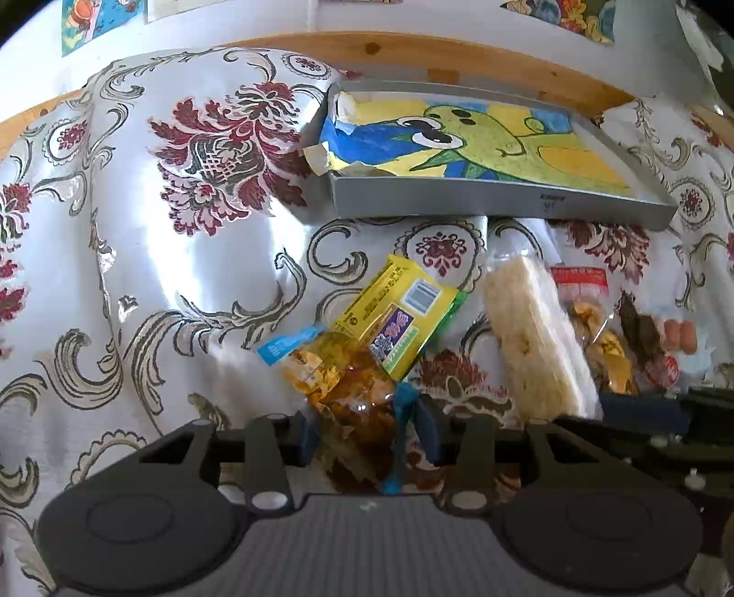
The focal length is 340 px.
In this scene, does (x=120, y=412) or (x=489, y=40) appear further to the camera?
(x=489, y=40)

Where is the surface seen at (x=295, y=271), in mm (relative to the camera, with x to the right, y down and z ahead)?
(-50, -32, 221)

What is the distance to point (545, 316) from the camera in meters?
0.125

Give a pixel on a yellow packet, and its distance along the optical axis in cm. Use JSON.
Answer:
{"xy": [399, 312], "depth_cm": 19.5}

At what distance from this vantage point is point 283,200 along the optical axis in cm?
23.8

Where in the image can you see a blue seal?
(289, 345)

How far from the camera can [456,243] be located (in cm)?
22.9

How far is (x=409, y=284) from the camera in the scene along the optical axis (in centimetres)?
20.5

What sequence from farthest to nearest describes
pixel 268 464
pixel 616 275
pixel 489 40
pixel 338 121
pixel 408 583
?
pixel 489 40, pixel 338 121, pixel 616 275, pixel 268 464, pixel 408 583

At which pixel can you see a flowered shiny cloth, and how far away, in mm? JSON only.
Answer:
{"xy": [184, 285], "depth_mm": 171}

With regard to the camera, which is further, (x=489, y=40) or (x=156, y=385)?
(x=489, y=40)

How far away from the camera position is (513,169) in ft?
0.941

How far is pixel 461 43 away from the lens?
0.352m

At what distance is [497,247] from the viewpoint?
231mm

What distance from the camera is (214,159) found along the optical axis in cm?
22.8

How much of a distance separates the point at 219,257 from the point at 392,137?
22.0cm

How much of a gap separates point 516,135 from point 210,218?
35.0 centimetres

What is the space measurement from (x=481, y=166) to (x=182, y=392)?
30.0cm

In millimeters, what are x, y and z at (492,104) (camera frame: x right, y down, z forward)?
(165, -290, 371)

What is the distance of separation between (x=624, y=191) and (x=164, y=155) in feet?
1.475
